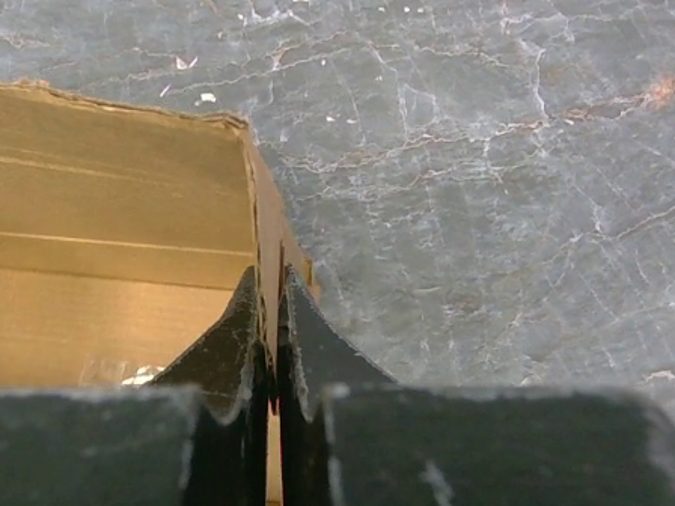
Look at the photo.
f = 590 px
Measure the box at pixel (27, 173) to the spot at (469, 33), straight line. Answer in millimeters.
240 millimeters
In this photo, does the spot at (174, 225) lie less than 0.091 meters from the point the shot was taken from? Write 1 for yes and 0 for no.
0
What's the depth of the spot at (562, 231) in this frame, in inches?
11.4 inches
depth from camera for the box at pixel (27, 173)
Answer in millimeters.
153 millimeters
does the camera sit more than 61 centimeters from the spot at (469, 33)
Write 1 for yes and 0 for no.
0
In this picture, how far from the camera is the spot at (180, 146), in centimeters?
13.2 centimeters
